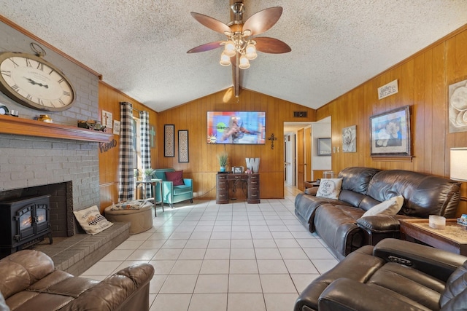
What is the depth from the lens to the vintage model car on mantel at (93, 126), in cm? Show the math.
Edge pixels: (77, 122), (105, 127)
Actual size parallel to the image plane ~ 38.0 cm
Apparent size = sqrt((105 - 77)**2 + (127 - 122)**2) = 28 px
Focal length ~ 200 px
Depth = focal length * actual size / apparent size = 200 * 38.0 / 28 = 271.4 cm
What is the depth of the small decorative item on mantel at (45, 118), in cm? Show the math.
Edge pixels: (37, 118), (52, 120)
Actual size parallel to the image plane ~ 16.1 cm
Apparent size = sqrt((52 - 37)**2 + (120 - 118)**2) = 15 px
Depth = focal length * actual size / apparent size = 200 * 16.1 / 15 = 214.7 cm
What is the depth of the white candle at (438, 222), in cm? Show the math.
Edge pixels: (428, 222), (446, 222)
Actual size parallel to the image plane ~ 15.0 cm
Apparent size = 446 - 428 = 18 px
Depth = focal length * actual size / apparent size = 200 * 15.0 / 18 = 166.7 cm
